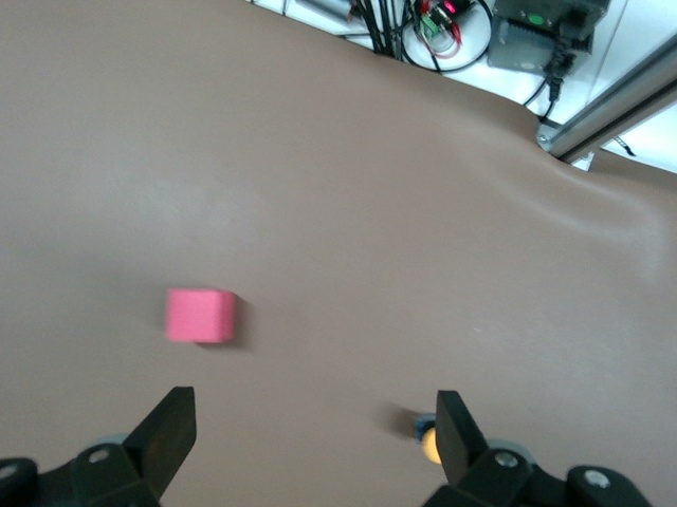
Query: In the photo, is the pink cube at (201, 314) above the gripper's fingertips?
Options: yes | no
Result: yes
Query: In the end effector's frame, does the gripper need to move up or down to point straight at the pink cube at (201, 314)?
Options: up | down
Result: down
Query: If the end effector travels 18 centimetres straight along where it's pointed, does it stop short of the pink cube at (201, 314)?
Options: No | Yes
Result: Yes
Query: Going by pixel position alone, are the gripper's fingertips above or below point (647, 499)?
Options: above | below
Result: above
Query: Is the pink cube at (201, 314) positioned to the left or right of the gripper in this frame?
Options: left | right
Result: left
